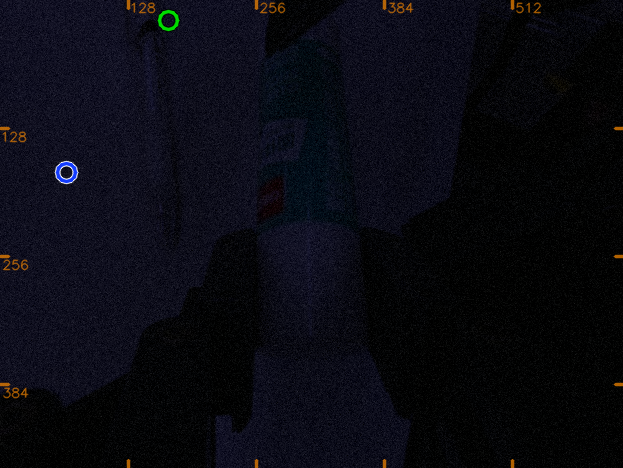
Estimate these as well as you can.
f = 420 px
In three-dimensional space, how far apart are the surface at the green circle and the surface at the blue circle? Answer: 3.3 inches
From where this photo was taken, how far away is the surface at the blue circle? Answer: 6.2 inches
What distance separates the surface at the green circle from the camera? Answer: 7.3 inches
